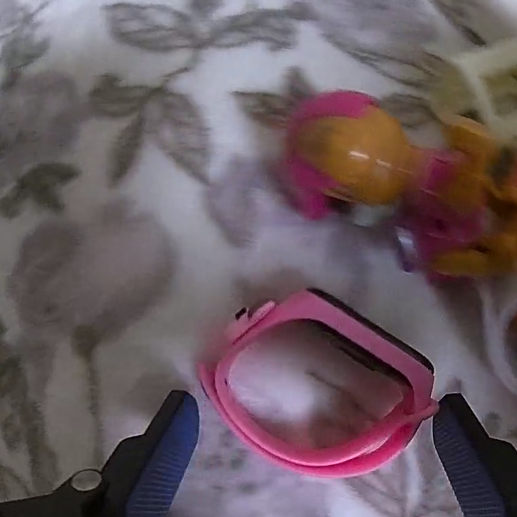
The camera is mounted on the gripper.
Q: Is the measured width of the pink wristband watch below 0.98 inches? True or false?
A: False
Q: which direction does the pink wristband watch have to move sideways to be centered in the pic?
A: Left
